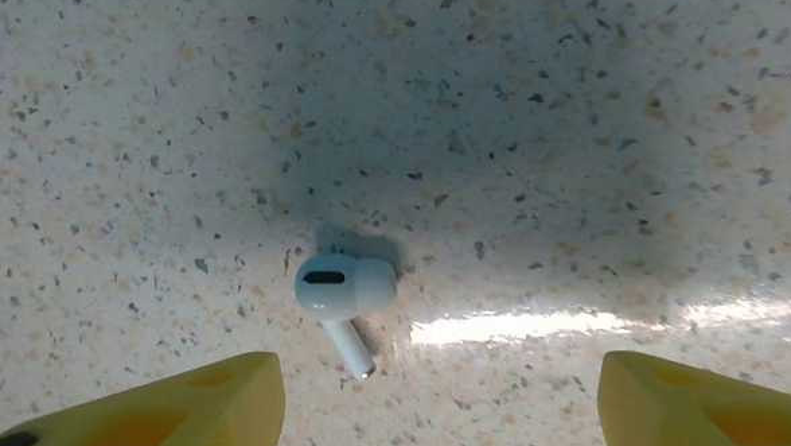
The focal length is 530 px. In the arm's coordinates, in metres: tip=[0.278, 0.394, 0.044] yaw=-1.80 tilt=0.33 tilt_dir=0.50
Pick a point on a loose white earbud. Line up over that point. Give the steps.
Loose white earbud: pixel (343, 293)
Where the gripper would land: (468, 305)
Offset right in the picture ~ -0.025 m
Offset up in the picture ~ 0.006 m
Picture right, in the arm's axes = (cos(yaw), sin(yaw)) = (cos(-1.80), sin(-1.80)) = (-0.227, -0.974)
Picture up, in the arm's axes = (-sin(yaw), cos(yaw)) = (0.974, -0.227)
Move = offset right * picture right + offset up * picture up = -0.025 * (-0.227, -0.974) + 0.006 * (0.974, -0.227) = (0.012, 0.023) m
Goal = tip + move = (0.278, 0.394) + (0.012, 0.023) = (0.290, 0.417) m
Distance to move = sqrt(0.012**2 + 0.023**2) = 0.026 m
Lined up to begin with (within 0.02 m)? 0.026 >= 0.02, so no
